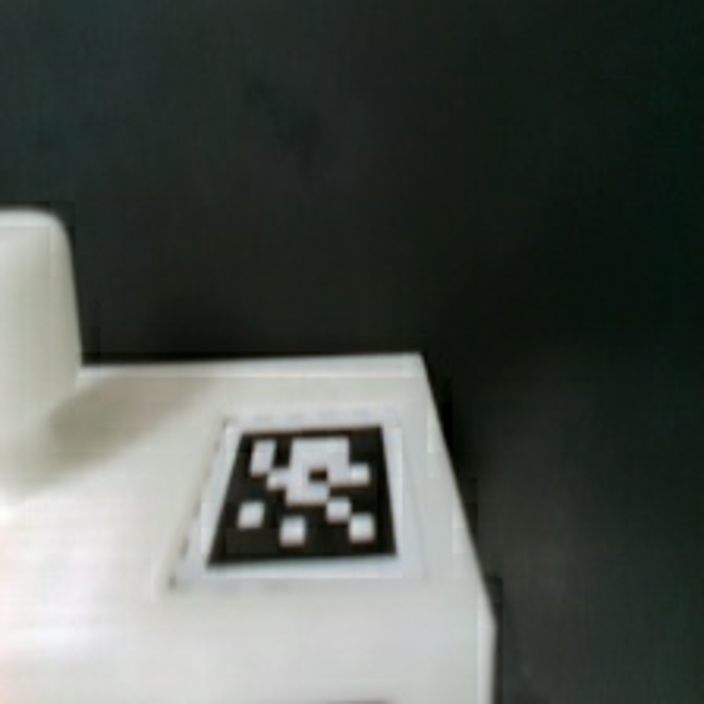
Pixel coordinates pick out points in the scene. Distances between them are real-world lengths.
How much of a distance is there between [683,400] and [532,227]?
0.033m

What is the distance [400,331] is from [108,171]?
0.052m

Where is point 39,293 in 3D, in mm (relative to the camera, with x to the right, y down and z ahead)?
(-42, -4, 66)

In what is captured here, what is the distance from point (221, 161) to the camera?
0.084 metres

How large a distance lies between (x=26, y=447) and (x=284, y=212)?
42 millimetres

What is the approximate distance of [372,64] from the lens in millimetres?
80

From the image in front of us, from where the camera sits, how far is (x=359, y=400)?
75 millimetres

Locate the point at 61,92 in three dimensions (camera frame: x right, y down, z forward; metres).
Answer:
(-0.049, -0.024, 0.083)

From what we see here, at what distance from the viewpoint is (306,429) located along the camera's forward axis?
7.0cm

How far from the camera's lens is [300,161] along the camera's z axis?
0.273 ft

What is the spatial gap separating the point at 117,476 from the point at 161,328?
2.9 cm

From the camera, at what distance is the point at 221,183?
0.084m

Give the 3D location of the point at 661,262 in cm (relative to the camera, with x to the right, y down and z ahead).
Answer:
(5.1, -0.8, 8.4)

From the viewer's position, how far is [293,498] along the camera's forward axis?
0.059m

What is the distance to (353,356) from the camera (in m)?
0.089

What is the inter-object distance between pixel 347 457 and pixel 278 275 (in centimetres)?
3.0

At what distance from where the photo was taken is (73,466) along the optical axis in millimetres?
64
